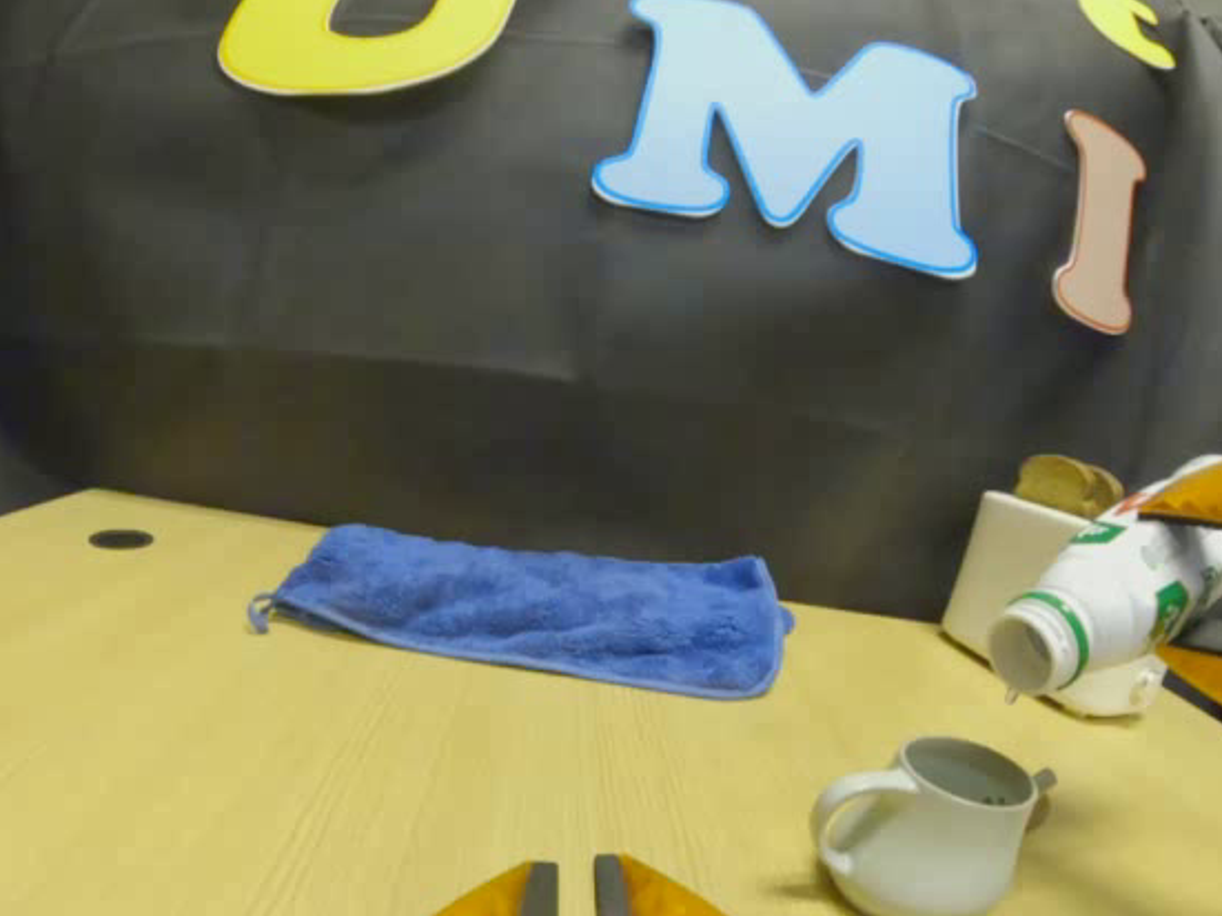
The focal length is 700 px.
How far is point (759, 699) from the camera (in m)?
0.46
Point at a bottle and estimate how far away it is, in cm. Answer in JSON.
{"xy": [1138, 575], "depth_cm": 23.1}
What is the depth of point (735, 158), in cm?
57.7
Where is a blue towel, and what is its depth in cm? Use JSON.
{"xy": [664, 626], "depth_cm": 48.9}
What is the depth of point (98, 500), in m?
0.66
